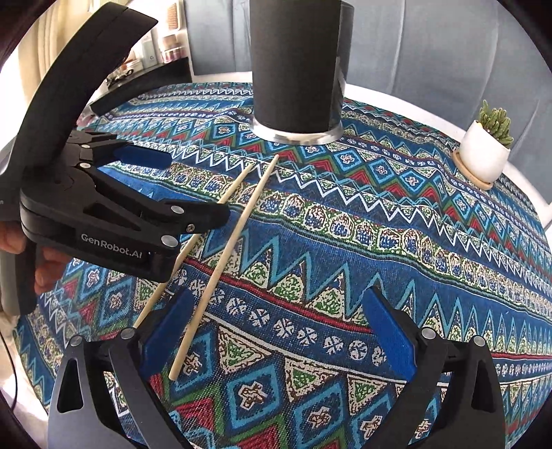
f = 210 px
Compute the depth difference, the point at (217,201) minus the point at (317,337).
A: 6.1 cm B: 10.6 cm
A
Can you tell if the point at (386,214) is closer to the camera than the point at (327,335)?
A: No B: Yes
A
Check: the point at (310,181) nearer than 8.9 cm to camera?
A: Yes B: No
B
